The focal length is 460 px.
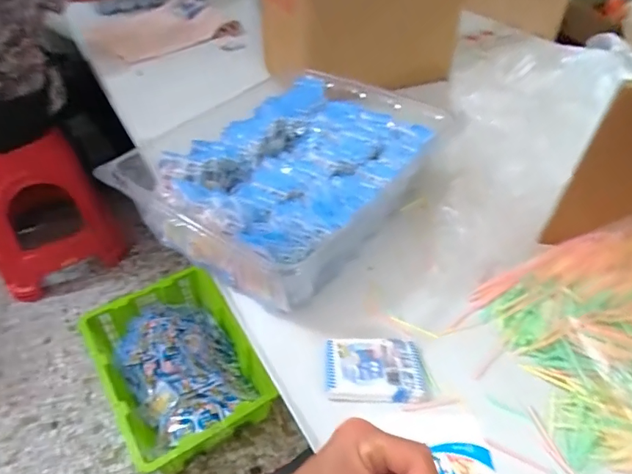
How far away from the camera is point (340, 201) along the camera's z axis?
61.3cm

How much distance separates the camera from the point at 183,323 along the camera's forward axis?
4.013 feet

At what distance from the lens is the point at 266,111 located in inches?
30.61

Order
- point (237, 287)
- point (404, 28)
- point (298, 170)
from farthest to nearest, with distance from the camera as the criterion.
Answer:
point (404, 28) > point (298, 170) > point (237, 287)

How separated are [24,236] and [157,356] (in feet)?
2.35

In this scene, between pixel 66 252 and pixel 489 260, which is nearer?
pixel 489 260

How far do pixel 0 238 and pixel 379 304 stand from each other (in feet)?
3.89

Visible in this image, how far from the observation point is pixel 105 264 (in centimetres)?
145.1

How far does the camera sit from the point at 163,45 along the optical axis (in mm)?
1048

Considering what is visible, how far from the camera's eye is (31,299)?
52.84 inches

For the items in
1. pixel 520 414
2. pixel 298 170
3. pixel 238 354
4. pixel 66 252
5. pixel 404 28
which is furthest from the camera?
pixel 66 252

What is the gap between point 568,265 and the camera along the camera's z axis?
61.9 centimetres

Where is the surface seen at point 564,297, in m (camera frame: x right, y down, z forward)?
(0.309, 0.076, 0.590)

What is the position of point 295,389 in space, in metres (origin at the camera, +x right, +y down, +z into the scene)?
(-0.029, 0.211, 0.637)

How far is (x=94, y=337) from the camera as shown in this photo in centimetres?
112.0

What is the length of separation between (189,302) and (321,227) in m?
0.87

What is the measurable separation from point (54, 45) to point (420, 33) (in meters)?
0.80

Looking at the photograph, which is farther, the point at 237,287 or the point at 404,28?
the point at 404,28

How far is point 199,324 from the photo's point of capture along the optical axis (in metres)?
1.23

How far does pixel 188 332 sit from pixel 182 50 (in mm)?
707

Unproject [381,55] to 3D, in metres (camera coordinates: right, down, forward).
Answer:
(0.146, -0.408, 1.048)

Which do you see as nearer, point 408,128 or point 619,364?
point 619,364

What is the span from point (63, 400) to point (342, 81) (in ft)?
3.36
